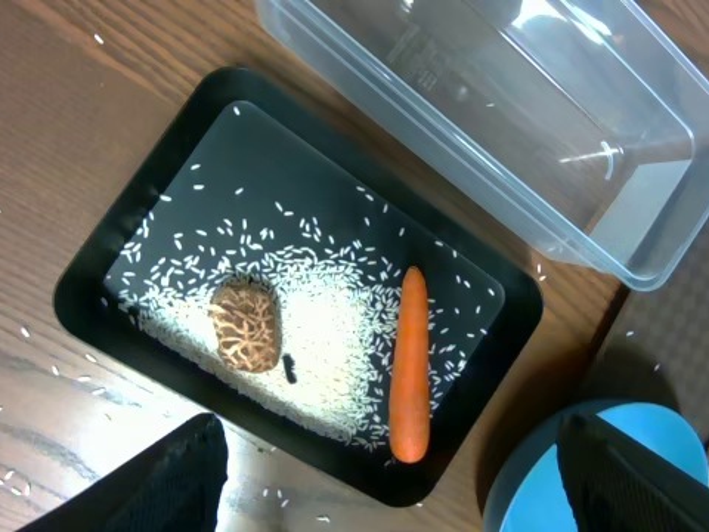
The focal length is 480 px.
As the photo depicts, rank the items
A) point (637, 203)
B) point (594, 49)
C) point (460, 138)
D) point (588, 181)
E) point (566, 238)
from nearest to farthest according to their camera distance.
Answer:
1. point (460, 138)
2. point (566, 238)
3. point (594, 49)
4. point (637, 203)
5. point (588, 181)

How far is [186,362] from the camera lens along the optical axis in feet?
1.08

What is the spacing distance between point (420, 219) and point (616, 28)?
0.17m

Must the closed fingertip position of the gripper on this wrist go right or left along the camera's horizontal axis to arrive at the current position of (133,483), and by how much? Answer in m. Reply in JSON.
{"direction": "left", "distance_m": 0.037}

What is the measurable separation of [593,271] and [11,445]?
0.43m

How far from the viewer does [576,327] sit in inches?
15.02

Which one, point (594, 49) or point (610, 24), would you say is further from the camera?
point (594, 49)

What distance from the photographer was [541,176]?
14.40 inches

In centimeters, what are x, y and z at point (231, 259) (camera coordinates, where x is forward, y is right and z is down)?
(33.1, -8.2, -0.4)

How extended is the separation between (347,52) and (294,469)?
0.28 meters

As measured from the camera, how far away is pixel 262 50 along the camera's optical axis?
32.7cm

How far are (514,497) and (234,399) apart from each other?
7.84 inches

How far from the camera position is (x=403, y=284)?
0.34 metres

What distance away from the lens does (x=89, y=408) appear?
0.33 metres

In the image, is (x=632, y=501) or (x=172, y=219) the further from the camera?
(x=172, y=219)

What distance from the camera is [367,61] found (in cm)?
25.0

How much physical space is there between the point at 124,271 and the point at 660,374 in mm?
430

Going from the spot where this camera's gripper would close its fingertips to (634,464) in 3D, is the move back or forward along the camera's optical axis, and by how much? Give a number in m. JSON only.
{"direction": "back", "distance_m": 0.027}

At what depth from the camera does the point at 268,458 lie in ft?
1.13

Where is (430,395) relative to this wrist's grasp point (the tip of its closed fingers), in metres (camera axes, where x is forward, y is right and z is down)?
(0.268, 0.052, 0.065)

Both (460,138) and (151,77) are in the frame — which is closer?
(460,138)

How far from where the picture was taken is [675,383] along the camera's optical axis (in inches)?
15.67

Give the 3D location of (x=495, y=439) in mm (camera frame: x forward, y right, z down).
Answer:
(376, 113, 139)

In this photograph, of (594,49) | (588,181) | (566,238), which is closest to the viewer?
(566,238)

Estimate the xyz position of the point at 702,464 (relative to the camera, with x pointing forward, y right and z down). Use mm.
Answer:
(350, 272, 156)

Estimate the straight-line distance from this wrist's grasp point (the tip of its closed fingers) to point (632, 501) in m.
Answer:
0.04
